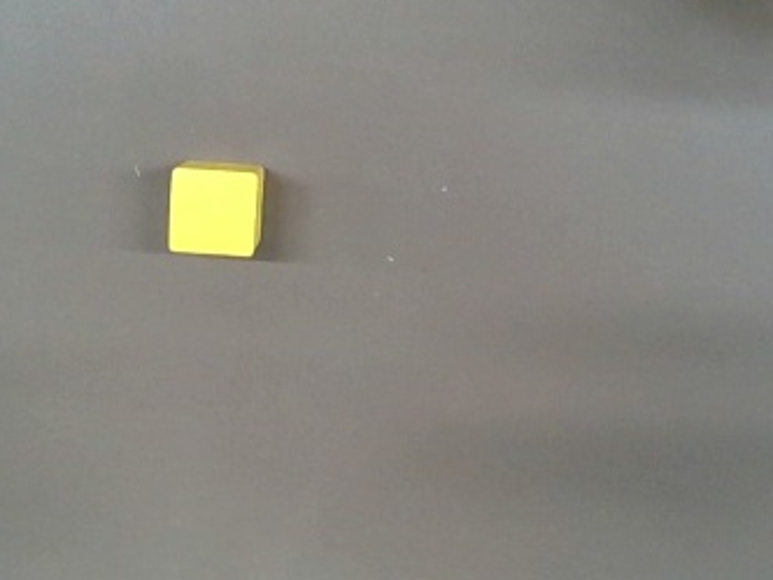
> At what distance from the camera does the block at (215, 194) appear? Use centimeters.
51.6 centimeters.
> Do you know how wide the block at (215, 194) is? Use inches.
Something like 2.1 inches.
